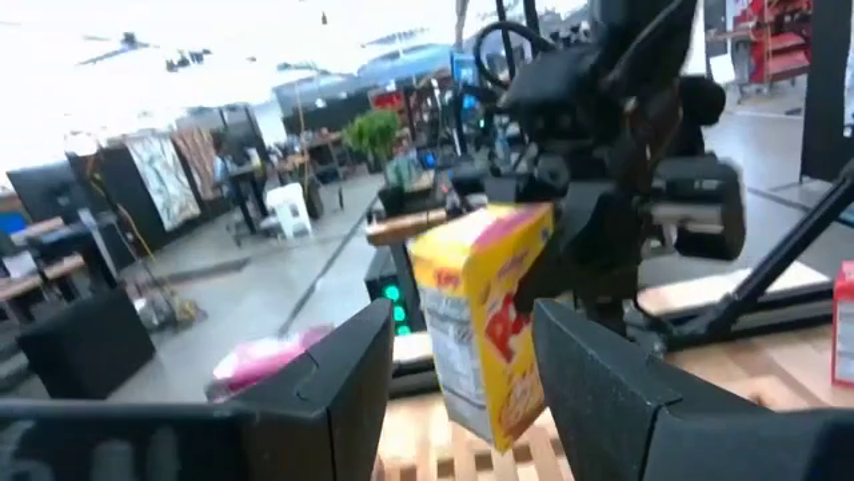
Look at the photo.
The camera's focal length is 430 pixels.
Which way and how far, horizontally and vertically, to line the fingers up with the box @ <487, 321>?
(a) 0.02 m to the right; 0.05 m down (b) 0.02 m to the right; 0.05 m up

(a)

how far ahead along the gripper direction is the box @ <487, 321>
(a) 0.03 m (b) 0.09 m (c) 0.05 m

(b)

